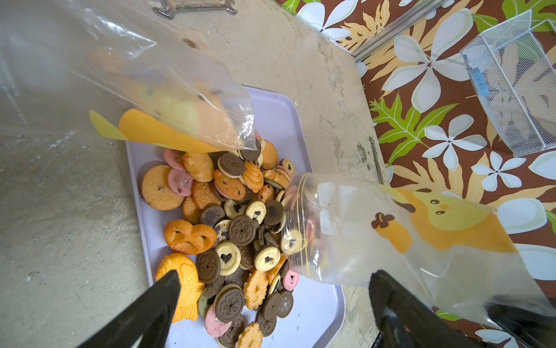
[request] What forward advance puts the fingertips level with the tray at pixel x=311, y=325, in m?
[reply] About 0.101 metres.
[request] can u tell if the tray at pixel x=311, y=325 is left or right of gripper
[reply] That's right.
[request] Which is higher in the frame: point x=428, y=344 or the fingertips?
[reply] The fingertips are higher in the frame.
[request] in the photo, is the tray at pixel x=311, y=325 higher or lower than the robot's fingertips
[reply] In the photo, the tray at pixel x=311, y=325 appears lower than the robot's fingertips.
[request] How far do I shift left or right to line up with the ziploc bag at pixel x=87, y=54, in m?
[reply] 0.104 metres to the left, more or less.
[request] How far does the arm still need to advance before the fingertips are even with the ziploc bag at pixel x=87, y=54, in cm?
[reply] About 6.1 centimetres along the axis.
